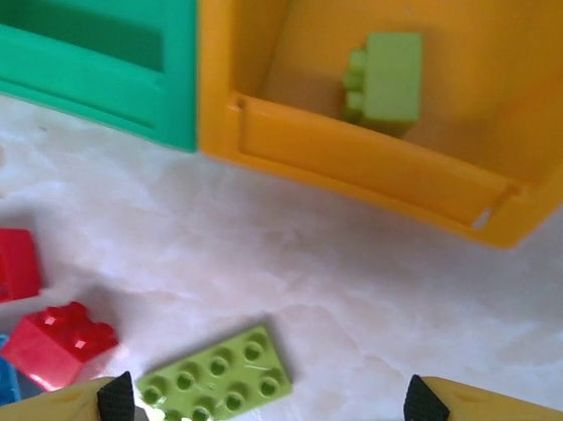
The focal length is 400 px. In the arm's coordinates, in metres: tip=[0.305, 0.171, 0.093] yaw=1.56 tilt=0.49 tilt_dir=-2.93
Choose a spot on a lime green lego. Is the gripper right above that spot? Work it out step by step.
Lime green lego: at (238, 376)
Spot straight below the gripper: (289, 331)
Offset right in the image: about -0.022 m
Offset up in the image: about -0.017 m
Image right, in the arm's axes = (cos(yaw), sin(yaw)) = (cos(1.56), sin(1.56)) = (0.011, 1.000)
Image up, in the arm's axes = (-sin(yaw), cos(yaw)) = (-1.000, 0.011)
Move = offset right * image right + offset up * image up = -0.022 * (0.011, 1.000) + (-0.017) * (-1.000, 0.011) = (0.017, -0.022) m
Target = tip + move = (0.305, 0.171) + (0.017, -0.022) = (0.322, 0.149) m
Distance to move = sqrt(0.017^2 + (-0.022)^2) = 0.028 m
Lined up (within 0.02 m)? 0.028 >= 0.02, so no
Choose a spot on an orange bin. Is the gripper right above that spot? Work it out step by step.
Orange bin: at (493, 155)
Spot straight below the gripper: (289, 331)
Offset right in the image: about 0.081 m
Offset up in the image: about 0.073 m
Image right, in the arm's axes = (cos(yaw), sin(yaw)) = (cos(1.56), sin(1.56)) = (0.011, 1.000)
Image up, in the arm's axes = (-sin(yaw), cos(yaw)) = (-1.000, 0.011)
Move = offset right * image right + offset up * image up = 0.081 * (0.011, 1.000) + 0.073 * (-1.000, 0.011) = (-0.072, 0.082) m
Target = tip + move = (0.305, 0.171) + (-0.072, 0.082) = (0.233, 0.253) m
Distance to move = sqrt((-0.072)^2 + 0.082^2) = 0.109 m
Lined up (within 0.02 m)? 0.109 >= 0.02, so no
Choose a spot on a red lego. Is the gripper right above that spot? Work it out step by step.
Red lego: at (51, 345)
Spot straight below the gripper: (289, 331)
Offset right in the image: about -0.092 m
Offset up in the image: about -0.001 m
Image right, in the arm's axes = (cos(yaw), sin(yaw)) = (cos(1.56), sin(1.56)) = (0.011, 1.000)
Image up, in the arm's axes = (-sin(yaw), cos(yaw)) = (-1.000, 0.011)
Move = offset right * image right + offset up * image up = -0.092 * (0.011, 1.000) + (-0.001) * (-1.000, 0.011) = (0.000, -0.092) m
Target = tip + move = (0.305, 0.171) + (0.000, -0.092) = (0.305, 0.079) m
Distance to move = sqrt(0.000^2 + (-0.092)^2) = 0.092 m
Lined up (within 0.02 m)? 0.092 >= 0.02, so no
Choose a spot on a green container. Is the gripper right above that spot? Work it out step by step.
Green container: at (111, 63)
Spot straight below the gripper: (289, 331)
Offset right in the image: about -0.059 m
Offset up in the image: about 0.101 m
Image right, in the arm's axes = (cos(yaw), sin(yaw)) = (cos(1.56), sin(1.56)) = (0.011, 1.000)
Image up, in the arm's axes = (-sin(yaw), cos(yaw)) = (-1.000, 0.011)
Move = offset right * image right + offset up * image up = -0.059 * (0.011, 1.000) + 0.101 * (-1.000, 0.011) = (-0.102, -0.058) m
Target = tip + move = (0.305, 0.171) + (-0.102, -0.058) = (0.203, 0.113) m
Distance to move = sqrt((-0.102)^2 + (-0.058)^2) = 0.117 m
Lined up (within 0.02 m)? 0.117 >= 0.02, so no
